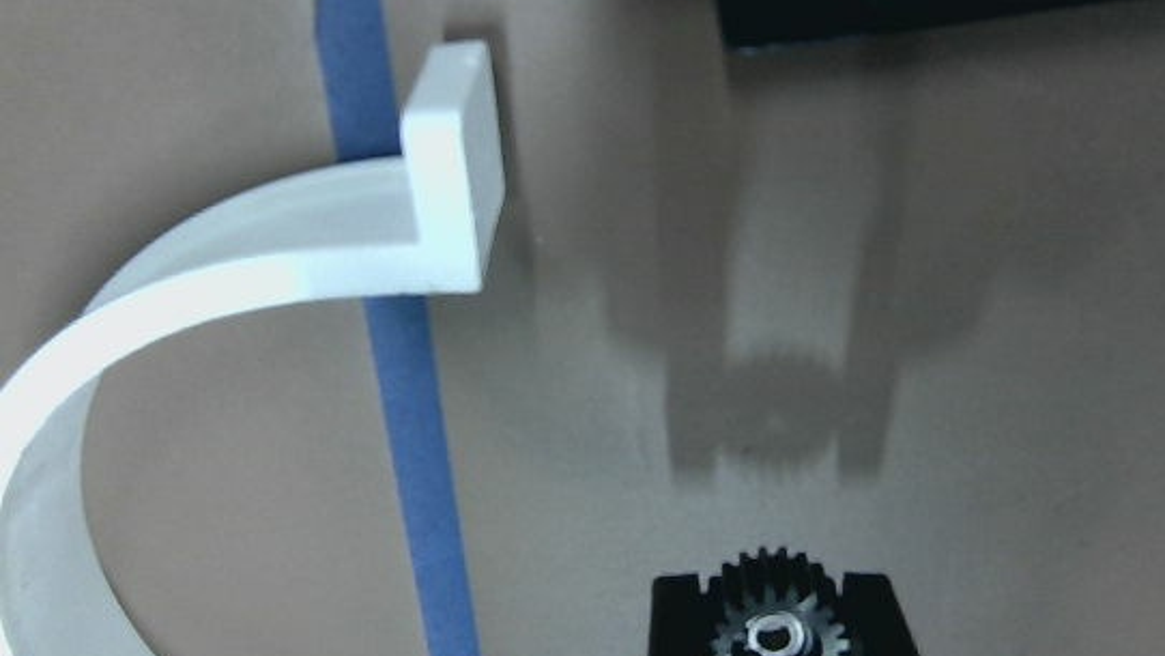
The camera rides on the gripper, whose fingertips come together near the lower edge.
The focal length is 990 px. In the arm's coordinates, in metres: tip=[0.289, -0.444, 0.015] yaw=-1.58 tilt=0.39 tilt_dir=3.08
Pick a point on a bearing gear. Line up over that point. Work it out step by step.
Bearing gear: at (770, 646)
Going straight down, the gripper lands at: (770, 635)
Gap right in the image ≈ -0.001 m
Gap up in the image ≈ 0.002 m
Image right, in the arm's axes = (cos(yaw), sin(yaw)) = (cos(-1.58), sin(-1.58)) = (-0.009, -1.000)
Image up, in the arm's axes = (-sin(yaw), cos(yaw)) = (1.000, -0.009)
Move = gap right * image right + gap up * image up = -0.001 * (-0.009, -1.000) + 0.002 * (1.000, -0.009) = (0.002, 0.001) m
Goal = tip + move = (0.289, -0.444) + (0.002, 0.001) = (0.291, -0.443) m
Length of the move = sqrt(0.002^2 + 0.001^2) = 0.002 m
Lined up already (within 0.02 m)? 0.002 < 0.02, so yes
